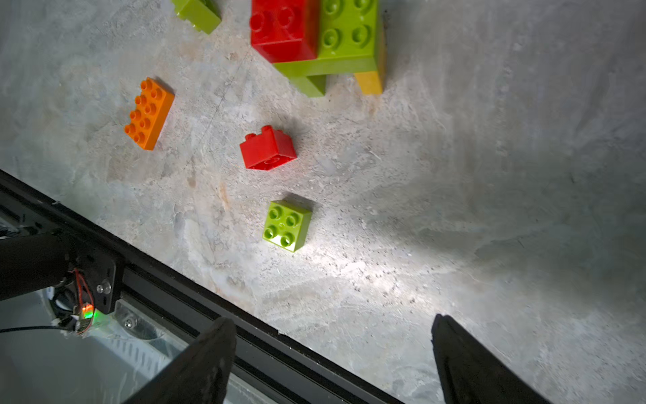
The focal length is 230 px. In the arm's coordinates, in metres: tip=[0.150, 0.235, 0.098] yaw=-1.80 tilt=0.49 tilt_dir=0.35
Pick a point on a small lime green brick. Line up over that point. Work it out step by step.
Small lime green brick: pixel (288, 217)
Spot straight below the gripper: (362, 258)
Offset right in the image: about -0.059 m
Offset up in the image: about 0.031 m
Image right, in the arm's axes = (cos(yaw), sin(yaw)) = (cos(-1.80), sin(-1.80)) = (-0.227, -0.974)
Image up, in the arm's axes = (-sin(yaw), cos(yaw)) = (0.974, -0.227)
Move = offset right * image right + offset up * image up = -0.059 * (-0.227, -0.974) + 0.031 * (0.974, -0.227) = (0.044, 0.050) m
New position = tip + move = (0.150, 0.235) + (0.044, 0.050) = (0.194, 0.285) m
Distance to move = sqrt(0.044^2 + 0.050^2) = 0.067 m
Already lined up (within 0.02 m)? 0.067 >= 0.02, so no
